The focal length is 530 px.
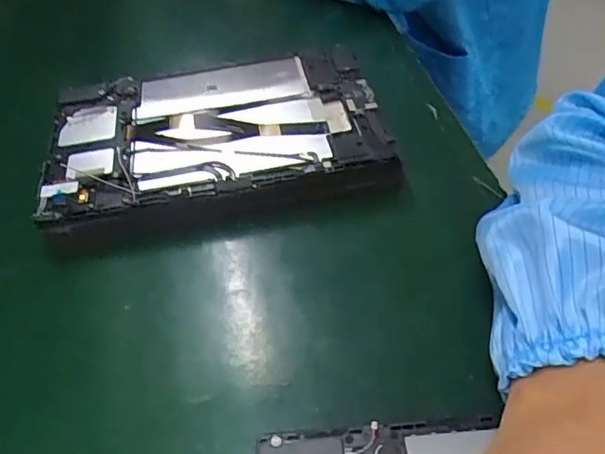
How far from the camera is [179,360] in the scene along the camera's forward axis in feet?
1.000

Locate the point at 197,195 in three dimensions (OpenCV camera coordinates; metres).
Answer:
(-0.068, -0.020, 0.344)

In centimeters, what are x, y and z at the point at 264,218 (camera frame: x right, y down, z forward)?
(-2.6, -0.5, 35.6)

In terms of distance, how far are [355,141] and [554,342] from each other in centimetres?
19.3

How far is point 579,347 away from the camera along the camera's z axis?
8.23 inches

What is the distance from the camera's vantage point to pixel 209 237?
13.93 inches

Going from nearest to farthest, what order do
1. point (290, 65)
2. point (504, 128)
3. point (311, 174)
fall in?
1. point (311, 174)
2. point (290, 65)
3. point (504, 128)

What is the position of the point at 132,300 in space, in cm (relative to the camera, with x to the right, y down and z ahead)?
(-10.5, 4.6, 32.7)

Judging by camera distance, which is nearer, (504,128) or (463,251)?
(463,251)

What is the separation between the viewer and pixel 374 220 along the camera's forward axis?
1.208ft

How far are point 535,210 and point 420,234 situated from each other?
4.77 inches

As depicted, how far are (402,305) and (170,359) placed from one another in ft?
0.460

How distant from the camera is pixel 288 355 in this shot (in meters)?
0.298

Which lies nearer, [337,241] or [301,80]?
[337,241]

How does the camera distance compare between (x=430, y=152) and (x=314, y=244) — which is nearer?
(x=314, y=244)

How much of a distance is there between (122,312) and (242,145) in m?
0.138

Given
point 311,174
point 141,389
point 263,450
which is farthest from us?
point 311,174

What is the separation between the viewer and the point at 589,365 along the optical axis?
0.205m

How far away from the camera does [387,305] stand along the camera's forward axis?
0.321 metres

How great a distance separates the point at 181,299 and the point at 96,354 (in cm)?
5.7

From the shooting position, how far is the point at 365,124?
38.0cm

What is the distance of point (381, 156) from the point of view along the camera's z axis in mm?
355

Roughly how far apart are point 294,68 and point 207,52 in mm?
572
